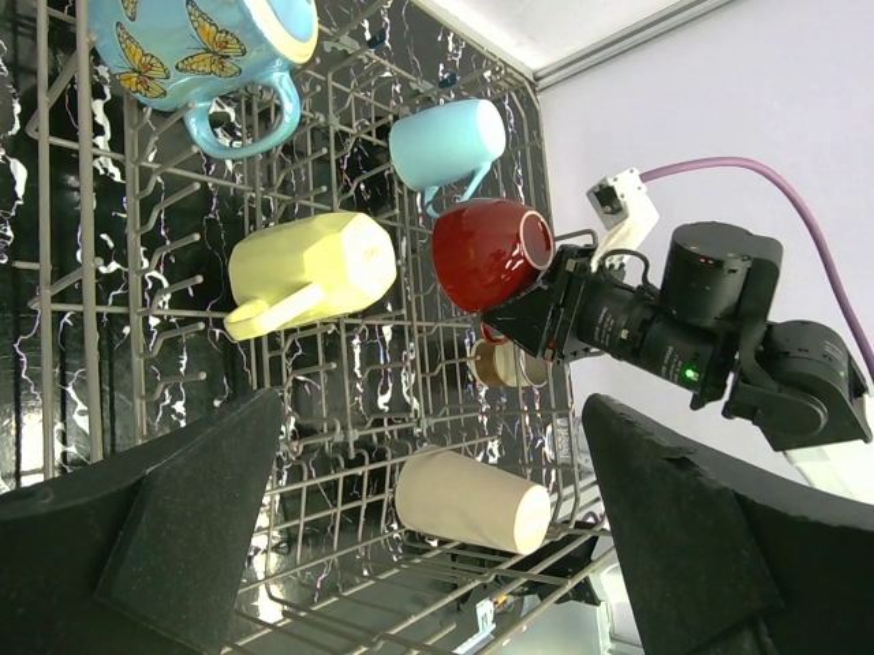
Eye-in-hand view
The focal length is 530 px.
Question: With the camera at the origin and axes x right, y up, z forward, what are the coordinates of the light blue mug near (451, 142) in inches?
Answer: (0.5, 7.6, 21.1)

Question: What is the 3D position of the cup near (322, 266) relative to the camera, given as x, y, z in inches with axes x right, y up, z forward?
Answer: (-3.2, 1.8, 14.5)

